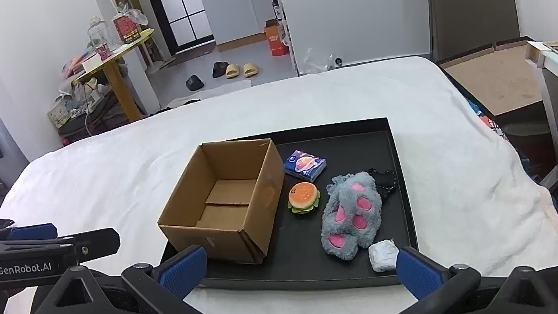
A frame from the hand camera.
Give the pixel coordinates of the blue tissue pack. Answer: [305, 163]
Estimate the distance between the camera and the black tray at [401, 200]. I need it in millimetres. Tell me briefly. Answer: 486 millimetres from the camera.
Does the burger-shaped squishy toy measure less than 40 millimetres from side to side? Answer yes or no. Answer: No.
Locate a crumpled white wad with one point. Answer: [383, 254]
